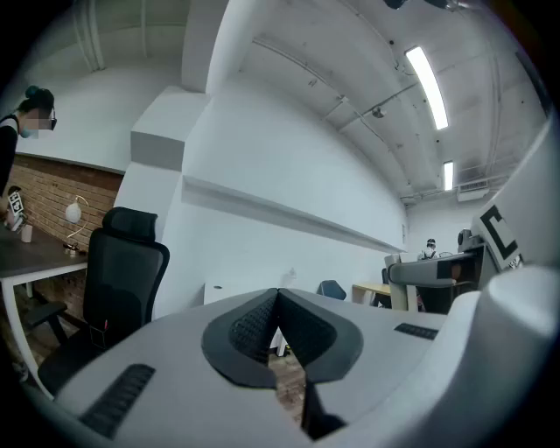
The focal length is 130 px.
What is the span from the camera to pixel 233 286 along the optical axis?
0.951 meters

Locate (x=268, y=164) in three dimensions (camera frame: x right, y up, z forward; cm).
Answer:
(-8.7, 49.9, 105.1)

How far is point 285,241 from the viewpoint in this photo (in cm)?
123.9

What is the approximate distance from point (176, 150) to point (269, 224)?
892mm

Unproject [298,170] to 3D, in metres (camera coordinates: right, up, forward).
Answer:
(0.195, 0.522, 1.211)

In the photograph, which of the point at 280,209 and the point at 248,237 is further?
the point at 280,209

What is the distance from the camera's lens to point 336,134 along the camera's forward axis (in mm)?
1735

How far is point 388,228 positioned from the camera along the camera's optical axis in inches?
91.66

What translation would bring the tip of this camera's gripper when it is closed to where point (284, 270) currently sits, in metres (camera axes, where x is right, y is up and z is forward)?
(0.050, -0.384, 1.085)

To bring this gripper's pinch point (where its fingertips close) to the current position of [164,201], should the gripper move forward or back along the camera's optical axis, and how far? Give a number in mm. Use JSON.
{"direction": "forward", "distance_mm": 530}

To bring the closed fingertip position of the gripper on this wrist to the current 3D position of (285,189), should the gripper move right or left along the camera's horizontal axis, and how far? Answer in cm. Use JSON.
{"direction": "right", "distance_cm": 5.3}

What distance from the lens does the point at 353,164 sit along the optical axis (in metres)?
1.833

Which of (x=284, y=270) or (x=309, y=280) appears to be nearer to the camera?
(x=284, y=270)

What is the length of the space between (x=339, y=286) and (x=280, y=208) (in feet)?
4.082

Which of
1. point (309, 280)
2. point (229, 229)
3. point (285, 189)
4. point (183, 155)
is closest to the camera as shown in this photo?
point (183, 155)

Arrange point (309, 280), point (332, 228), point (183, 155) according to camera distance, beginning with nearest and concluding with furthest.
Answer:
1. point (183, 155)
2. point (309, 280)
3. point (332, 228)

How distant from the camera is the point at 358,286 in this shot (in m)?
1.759

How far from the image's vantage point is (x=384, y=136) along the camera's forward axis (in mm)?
1627

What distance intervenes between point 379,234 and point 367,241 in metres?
0.262

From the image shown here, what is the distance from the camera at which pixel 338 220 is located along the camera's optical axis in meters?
1.416

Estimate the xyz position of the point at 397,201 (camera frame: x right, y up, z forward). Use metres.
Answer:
(3.445, 0.653, 3.032)

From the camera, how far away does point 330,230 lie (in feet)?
5.167

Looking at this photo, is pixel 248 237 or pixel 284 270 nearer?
pixel 248 237

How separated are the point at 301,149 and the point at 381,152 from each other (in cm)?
197.5

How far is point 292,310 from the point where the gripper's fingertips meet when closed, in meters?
0.027

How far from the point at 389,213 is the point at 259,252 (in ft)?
9.956

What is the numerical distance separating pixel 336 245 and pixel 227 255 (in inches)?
51.21
